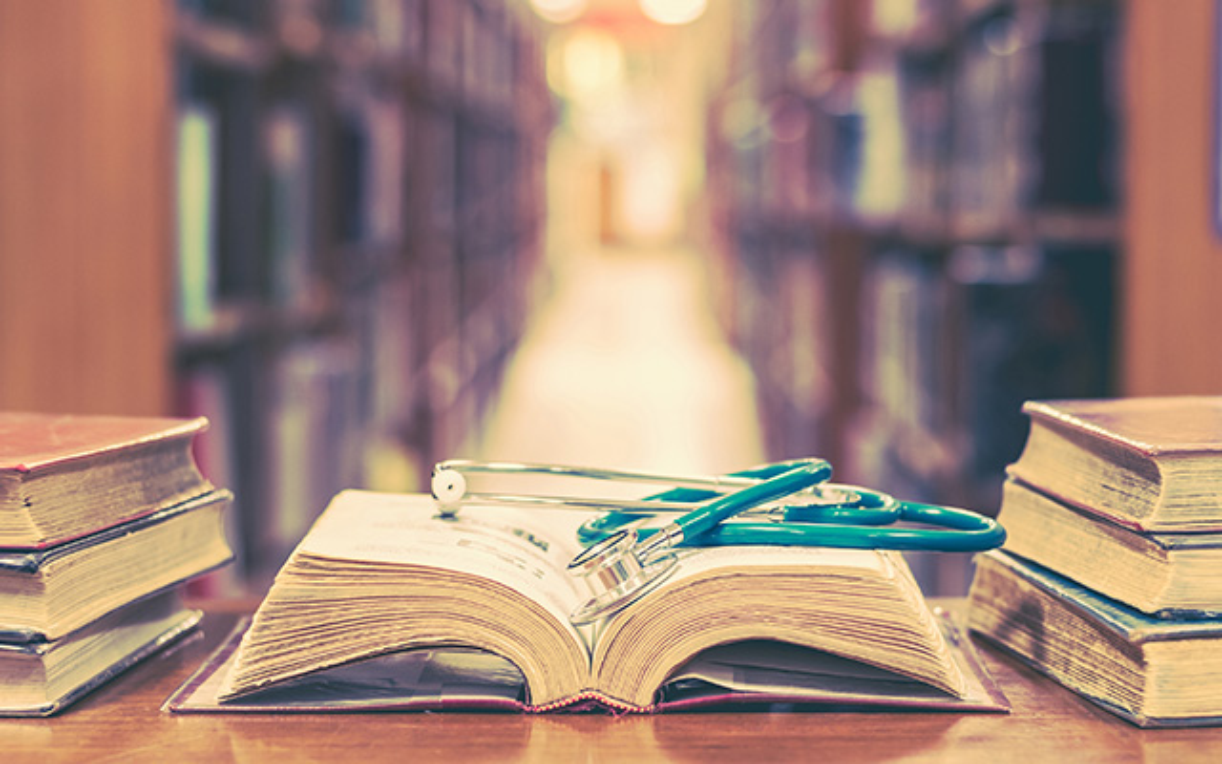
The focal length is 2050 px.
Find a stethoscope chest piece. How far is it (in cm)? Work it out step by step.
Pixel: (617, 573)
Endpoints: (569, 615), (669, 551)
Size in pixels = sqrt((669 - 569)**2 + (615 - 551)**2) = 119 px
Actual size ~ 5.2 cm
Distance from the camera = focal length * actual size / size in pixels = 2050 * 5.2 / 119 = 89.6 cm
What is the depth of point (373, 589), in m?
0.90
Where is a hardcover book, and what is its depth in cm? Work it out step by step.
Pixel: (531, 646)
Endpoints: (256, 612), (967, 646)
Size in pixels = sqrt((967 - 256)**2 + (646 - 612)**2) = 712 px
Actual size ~ 31.5 cm
Distance from the camera = focal length * actual size / size in pixels = 2050 * 31.5 / 712 = 90.7 cm
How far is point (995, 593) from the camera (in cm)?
102.4
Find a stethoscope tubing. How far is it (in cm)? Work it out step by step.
Pixel: (749, 499)
Endpoints: (440, 470), (1001, 533)
Size in pixels = sqrt((1001 - 440)**2 + (533 - 470)**2) = 565 px
Actual size ~ 25.7 cm
Distance from the camera = focal length * actual size / size in pixels = 2050 * 25.7 / 565 = 93.2 cm
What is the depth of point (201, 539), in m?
1.03
